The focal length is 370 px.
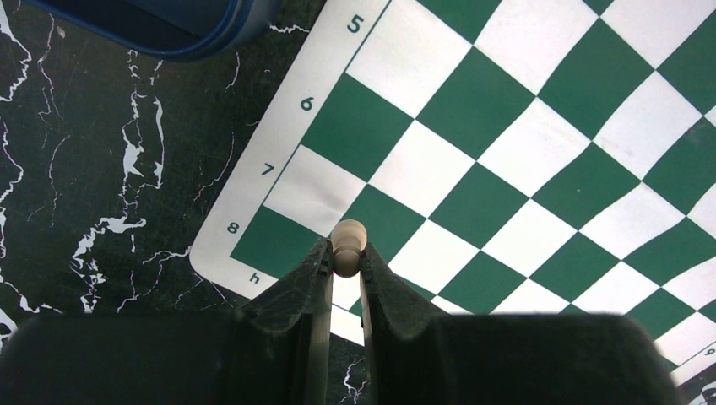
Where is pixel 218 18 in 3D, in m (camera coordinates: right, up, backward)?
(-0.051, 0.072, -0.140)

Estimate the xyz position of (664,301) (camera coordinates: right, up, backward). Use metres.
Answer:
(0.190, -0.058, -0.219)

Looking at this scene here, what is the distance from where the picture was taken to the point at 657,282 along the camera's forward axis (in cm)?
21.1

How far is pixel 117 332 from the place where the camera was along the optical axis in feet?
0.106

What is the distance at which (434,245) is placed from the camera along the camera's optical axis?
0.194 meters

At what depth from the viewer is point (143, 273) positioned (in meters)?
0.198

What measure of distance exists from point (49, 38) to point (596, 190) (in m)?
0.252

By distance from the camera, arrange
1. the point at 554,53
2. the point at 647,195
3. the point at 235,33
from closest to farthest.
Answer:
1. the point at 235,33
2. the point at 554,53
3. the point at 647,195

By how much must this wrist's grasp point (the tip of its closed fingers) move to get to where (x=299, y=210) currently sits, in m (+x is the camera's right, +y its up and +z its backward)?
(-0.024, 0.015, -0.032)

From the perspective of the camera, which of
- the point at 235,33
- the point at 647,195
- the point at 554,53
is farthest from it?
the point at 647,195

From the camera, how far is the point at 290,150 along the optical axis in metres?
0.167

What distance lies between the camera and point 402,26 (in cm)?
14.4

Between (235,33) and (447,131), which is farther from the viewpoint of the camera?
(447,131)

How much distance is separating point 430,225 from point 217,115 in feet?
0.376

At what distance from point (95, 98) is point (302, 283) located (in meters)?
0.130

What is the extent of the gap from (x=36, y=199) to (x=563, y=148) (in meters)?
0.254

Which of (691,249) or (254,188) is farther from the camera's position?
(691,249)

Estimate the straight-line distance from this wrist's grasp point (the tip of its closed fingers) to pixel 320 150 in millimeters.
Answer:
48

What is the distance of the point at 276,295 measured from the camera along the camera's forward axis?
88 millimetres

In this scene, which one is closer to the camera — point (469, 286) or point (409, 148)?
point (409, 148)

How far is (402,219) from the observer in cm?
18.6

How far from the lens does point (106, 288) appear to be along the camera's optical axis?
202 mm

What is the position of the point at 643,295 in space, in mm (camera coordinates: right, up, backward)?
(175, -54, -216)

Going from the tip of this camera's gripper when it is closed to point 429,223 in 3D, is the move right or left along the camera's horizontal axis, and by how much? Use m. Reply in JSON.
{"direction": "right", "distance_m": 0.042}

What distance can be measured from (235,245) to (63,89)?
0.100 metres

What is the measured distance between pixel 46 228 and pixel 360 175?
0.531 ft

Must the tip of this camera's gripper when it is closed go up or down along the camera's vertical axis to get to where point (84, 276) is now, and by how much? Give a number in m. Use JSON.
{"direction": "down", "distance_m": 0.021}
